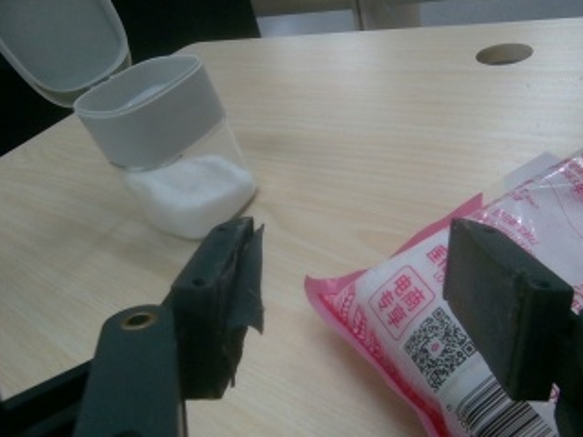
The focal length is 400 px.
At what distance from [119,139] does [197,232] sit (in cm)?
8.1

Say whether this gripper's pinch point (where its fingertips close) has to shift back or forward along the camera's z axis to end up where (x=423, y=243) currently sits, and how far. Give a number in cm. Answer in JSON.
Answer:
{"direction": "forward", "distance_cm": 6.0}

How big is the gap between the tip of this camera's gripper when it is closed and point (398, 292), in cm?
6.0

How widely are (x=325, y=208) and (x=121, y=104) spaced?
15.4 centimetres

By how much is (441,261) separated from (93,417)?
5.32 inches

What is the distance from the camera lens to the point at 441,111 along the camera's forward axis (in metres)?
0.323

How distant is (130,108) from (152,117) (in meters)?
0.012

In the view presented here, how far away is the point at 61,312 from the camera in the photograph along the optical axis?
10.85 inches

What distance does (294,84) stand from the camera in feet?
1.470

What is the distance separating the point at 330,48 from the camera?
504mm

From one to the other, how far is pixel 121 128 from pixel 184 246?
96 millimetres

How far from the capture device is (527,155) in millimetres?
254

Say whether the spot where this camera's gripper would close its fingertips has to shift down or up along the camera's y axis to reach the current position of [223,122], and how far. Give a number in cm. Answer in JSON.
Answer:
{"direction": "up", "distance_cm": 7.1}

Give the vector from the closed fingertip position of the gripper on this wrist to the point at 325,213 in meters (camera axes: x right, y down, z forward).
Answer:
(0.008, -0.010, 0.159)

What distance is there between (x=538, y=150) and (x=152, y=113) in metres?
0.245

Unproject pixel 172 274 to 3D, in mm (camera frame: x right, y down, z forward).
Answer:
(-79, 37, 270)

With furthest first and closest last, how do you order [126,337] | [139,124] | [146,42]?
[146,42] > [139,124] > [126,337]

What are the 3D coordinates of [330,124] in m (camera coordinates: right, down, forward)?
(0.036, -0.085, 0.358)

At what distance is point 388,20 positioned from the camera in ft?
5.999

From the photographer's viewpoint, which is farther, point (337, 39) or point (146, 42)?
point (146, 42)

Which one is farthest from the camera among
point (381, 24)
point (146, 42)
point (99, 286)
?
point (381, 24)

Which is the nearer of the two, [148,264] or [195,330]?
[195,330]

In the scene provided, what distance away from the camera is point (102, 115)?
8.86 inches

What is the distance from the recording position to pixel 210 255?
0.268ft

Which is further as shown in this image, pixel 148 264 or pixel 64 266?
pixel 64 266

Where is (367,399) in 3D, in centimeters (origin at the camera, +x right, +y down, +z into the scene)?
(3.3, 7.9, 17.1)

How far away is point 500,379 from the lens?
7.3 cm
